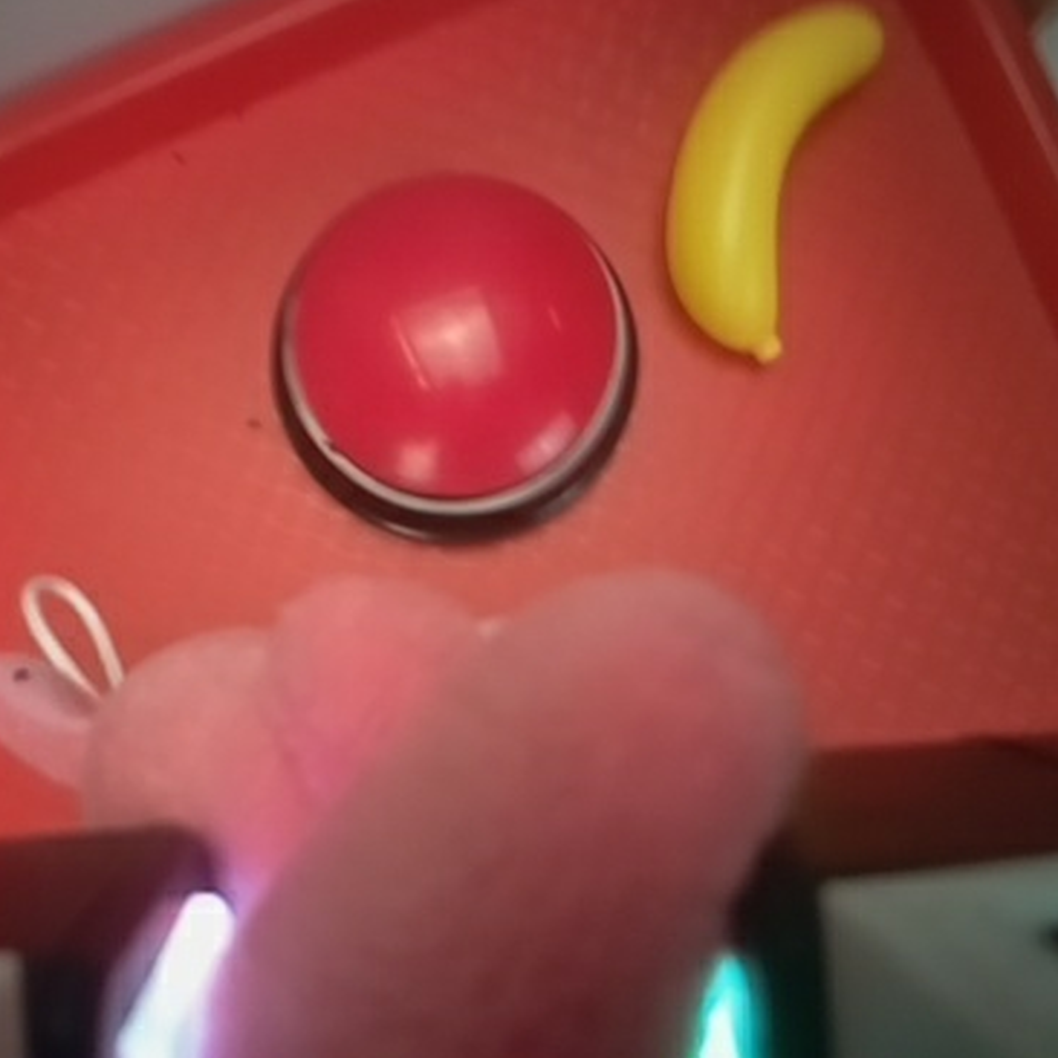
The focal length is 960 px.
Seen from the camera, the red button at x=458, y=342 lies at a depth of 206 mm.
From where the picture was taken, the banana at x=799, y=65 is about 219 mm away.
The span of the red button at x=458, y=342 from edge to edge is 79 mm.
